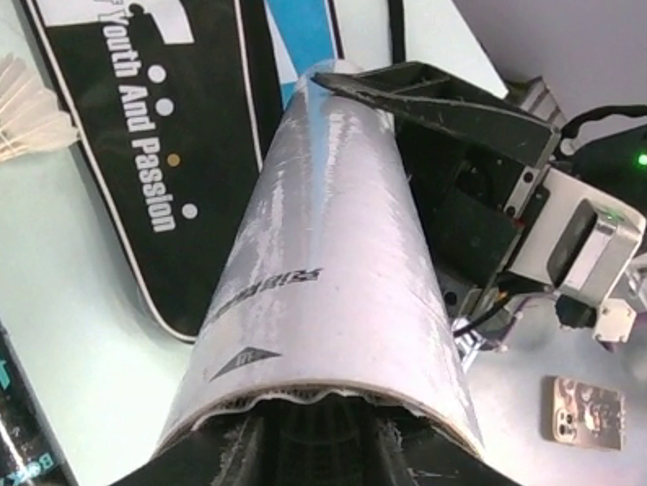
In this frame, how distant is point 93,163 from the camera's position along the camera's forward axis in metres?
0.446

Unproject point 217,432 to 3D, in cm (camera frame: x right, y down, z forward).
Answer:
(-1.7, 3.0, 9.9)

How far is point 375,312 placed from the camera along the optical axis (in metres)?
0.127

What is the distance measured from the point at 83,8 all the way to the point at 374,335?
1.406 ft

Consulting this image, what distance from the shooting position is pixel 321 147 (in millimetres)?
239

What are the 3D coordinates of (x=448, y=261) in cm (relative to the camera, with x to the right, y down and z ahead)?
(7.1, 1.1, 36.3)

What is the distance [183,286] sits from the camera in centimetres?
45.6

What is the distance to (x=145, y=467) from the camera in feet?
0.279

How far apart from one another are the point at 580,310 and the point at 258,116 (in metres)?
0.300

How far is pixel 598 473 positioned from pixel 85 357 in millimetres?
613

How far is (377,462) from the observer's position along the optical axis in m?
0.100

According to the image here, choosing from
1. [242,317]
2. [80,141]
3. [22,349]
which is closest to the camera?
[242,317]

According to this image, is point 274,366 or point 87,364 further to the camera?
point 87,364

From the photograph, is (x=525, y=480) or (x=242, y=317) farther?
(x=525, y=480)

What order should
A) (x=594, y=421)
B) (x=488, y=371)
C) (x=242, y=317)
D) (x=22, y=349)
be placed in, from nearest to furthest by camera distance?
(x=242, y=317) < (x=22, y=349) < (x=488, y=371) < (x=594, y=421)

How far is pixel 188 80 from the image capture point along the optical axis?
1.599 feet

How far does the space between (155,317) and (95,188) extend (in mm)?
101

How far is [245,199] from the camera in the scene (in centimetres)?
49.0

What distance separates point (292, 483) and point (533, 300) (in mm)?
631

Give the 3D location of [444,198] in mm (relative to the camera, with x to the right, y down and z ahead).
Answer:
(69, -25, 368)

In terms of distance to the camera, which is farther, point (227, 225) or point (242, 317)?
point (227, 225)

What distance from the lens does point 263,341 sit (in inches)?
4.64

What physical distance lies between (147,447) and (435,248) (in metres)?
0.246
